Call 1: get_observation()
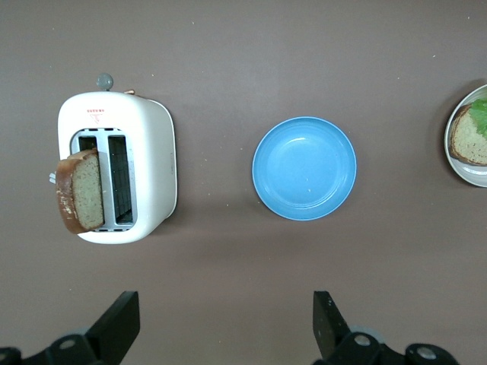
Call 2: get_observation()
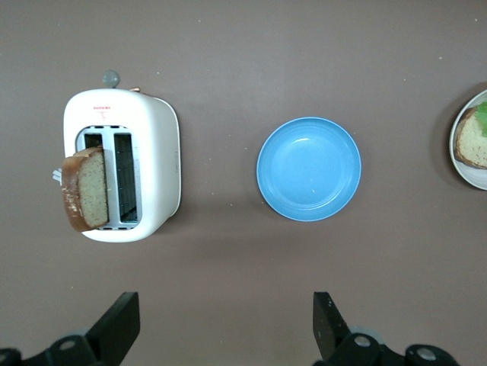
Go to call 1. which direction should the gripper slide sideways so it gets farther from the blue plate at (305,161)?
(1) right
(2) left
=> (2) left
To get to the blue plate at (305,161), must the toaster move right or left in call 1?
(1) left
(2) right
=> (2) right
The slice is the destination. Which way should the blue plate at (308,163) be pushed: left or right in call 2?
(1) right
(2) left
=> (2) left
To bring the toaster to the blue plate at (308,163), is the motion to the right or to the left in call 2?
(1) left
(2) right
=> (2) right
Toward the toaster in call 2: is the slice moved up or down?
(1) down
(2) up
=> (2) up
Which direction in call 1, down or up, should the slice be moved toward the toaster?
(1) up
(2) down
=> (1) up
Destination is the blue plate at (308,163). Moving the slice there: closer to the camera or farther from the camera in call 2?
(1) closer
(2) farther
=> (2) farther
